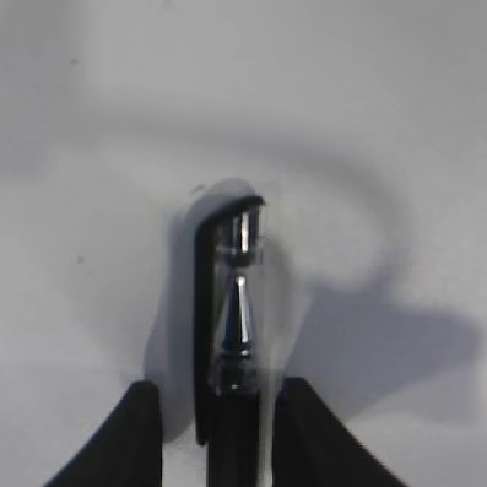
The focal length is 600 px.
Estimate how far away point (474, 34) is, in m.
0.101
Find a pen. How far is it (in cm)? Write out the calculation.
Location: (228, 244)
Edges: (195, 390), (259, 391)
Apparent size = √((259 - 195)² + (391 - 390)²) = 64 px
Physical size ≈ 1.2 cm
Distance from the camera = focal length × physical size / apparent size = 600 × 1.2 / 64 = 11.2 cm
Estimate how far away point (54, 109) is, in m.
0.111
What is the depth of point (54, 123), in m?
0.111
